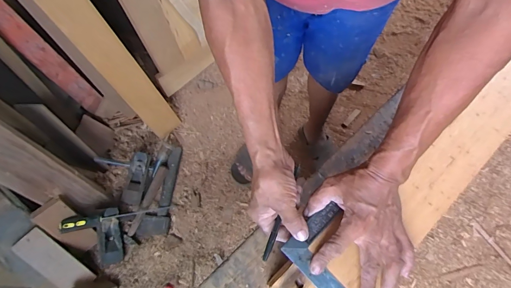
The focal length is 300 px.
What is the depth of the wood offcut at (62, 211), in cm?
91.5
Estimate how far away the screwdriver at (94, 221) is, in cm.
99.1
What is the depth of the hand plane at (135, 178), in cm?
109.0
